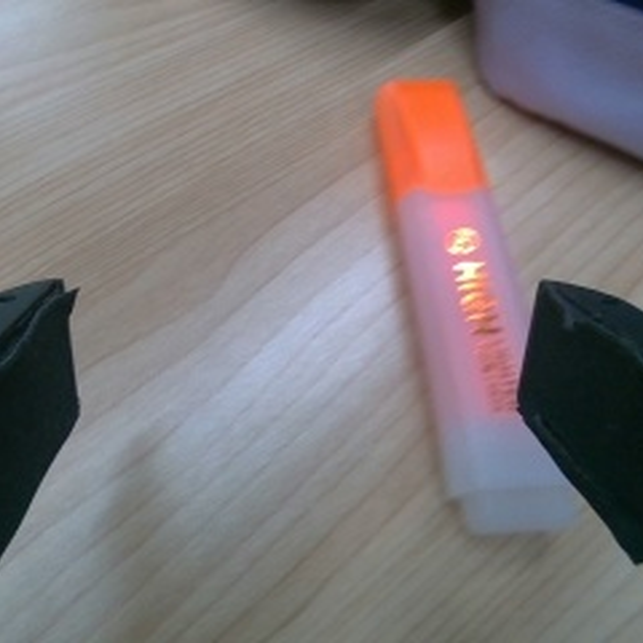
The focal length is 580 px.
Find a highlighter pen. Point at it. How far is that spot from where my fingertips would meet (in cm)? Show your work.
Where the fingertips would meet: at (314, 332), depth ≈ 11.2 cm
Highlighter pen: at (464, 304), depth ≈ 13.1 cm
Ahead = object depth - fingertip depth = 13.1 - 11.2 = 1.9 cm
Right of the fingertips ≈ 3.6 cm
Down from the fingertips ≈ -0.6 cm
Total distance = √(ahead² + right² + down²) = √(1.9² + 3.6² + (-0.6)²) = 4.1 cm
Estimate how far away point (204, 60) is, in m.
0.185
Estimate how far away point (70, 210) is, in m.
0.159
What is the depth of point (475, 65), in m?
0.186
